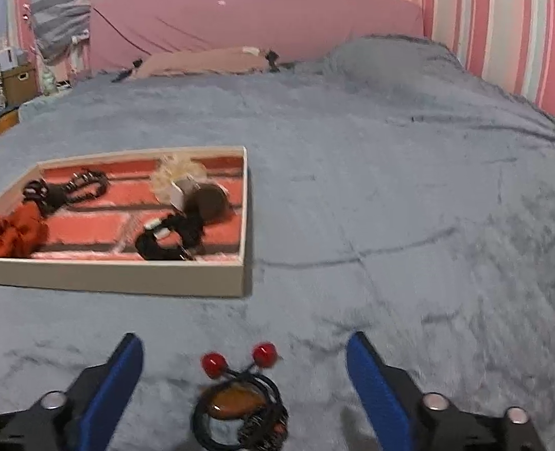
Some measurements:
Between pixel (203, 397) and pixel (290, 354), what's closest to the camera?
pixel (203, 397)
I'm trying to tell which is farther from the camera, pixel (446, 57) or pixel (471, 267).
pixel (446, 57)
Find the real distance, not the image one, between pixel (185, 370) and pixel (42, 143).
69.0 cm
What's the depth of pixel (185, 370) in this frame?
18.0 cm
Please report the distance between the lens and pixel (42, 143).
57.7 cm
